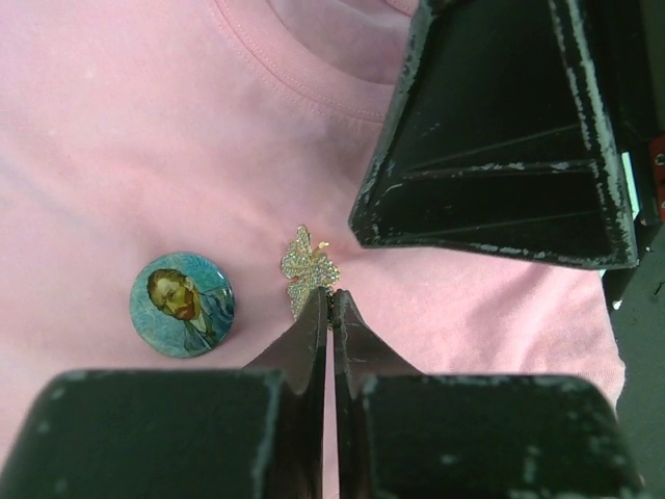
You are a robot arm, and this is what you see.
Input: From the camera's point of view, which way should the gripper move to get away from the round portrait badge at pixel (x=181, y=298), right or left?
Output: right
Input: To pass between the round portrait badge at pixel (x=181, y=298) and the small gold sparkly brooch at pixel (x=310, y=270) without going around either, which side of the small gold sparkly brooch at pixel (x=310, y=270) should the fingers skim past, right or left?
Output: left
